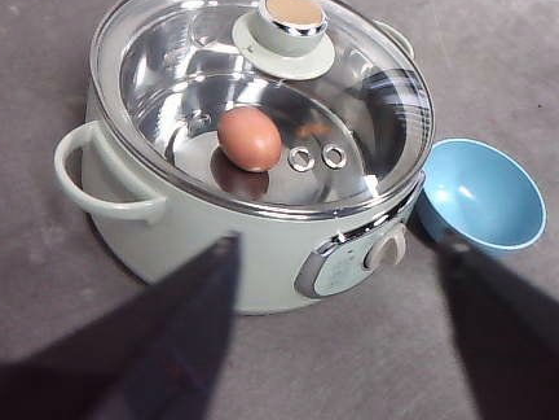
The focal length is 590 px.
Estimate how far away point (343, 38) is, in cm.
49.6
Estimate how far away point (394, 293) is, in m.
0.481
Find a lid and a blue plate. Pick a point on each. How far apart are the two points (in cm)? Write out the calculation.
Lid: at (344, 97), depth ~ 52.0 cm
Blue plate: at (484, 197), depth ~ 55.9 cm
Gap across the image ~ 16.2 cm
Depth gap = 55.9 - 52.0 = 3.9 cm
Distance = sqrt(gap across the image**2 + depth gap**2) = sqrt(16.2**2 + 3.9**2) = 16.7 cm
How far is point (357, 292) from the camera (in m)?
0.472
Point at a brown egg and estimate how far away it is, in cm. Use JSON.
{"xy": [250, 138], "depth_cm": 44.6}
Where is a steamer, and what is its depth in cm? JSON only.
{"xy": [196, 233], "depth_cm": 35.0}
